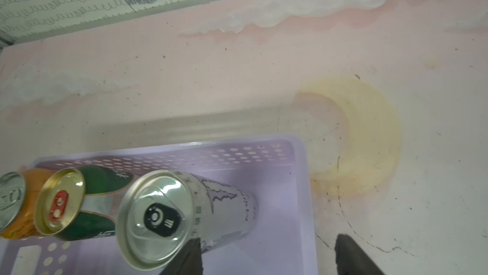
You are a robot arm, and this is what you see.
Consider two statements: the bright green can at pixel (83, 192) is to the right of the silver-white can at pixel (177, 207), and the bright green can at pixel (83, 192) is to the left of the silver-white can at pixel (177, 207). Which statement holds, the first claim or the second claim? the second claim
Suppose the image is cut in two down the middle and only the left piece is saved. Is the bright green can at pixel (83, 192) in the saved piece? yes
